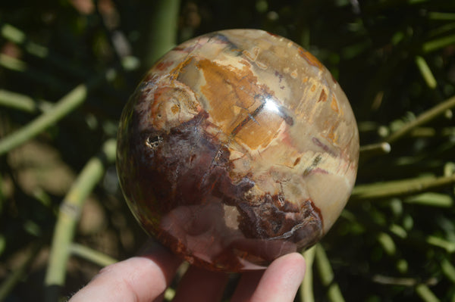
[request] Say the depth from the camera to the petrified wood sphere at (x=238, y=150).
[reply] That's 0.238 metres.
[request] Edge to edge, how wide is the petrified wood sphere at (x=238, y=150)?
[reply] About 0.108 metres.
